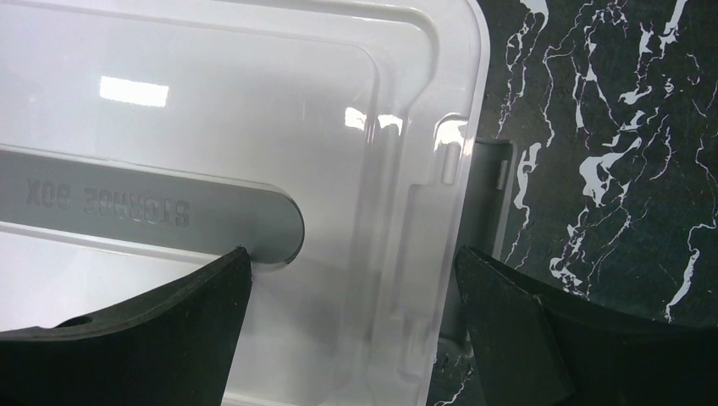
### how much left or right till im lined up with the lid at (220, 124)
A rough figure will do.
Laterally, the lid at (220, 124) lies away from the gripper tips by 5 centimeters left.

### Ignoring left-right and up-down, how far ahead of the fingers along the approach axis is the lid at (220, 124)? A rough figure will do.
The forward distance from the fingertips along the approach axis to the lid at (220, 124) is 4 centimeters.

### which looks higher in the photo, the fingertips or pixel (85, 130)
In the photo, pixel (85, 130) appears higher than the fingertips.

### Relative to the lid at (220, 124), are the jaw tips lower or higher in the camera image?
The jaw tips are lower in the camera image.

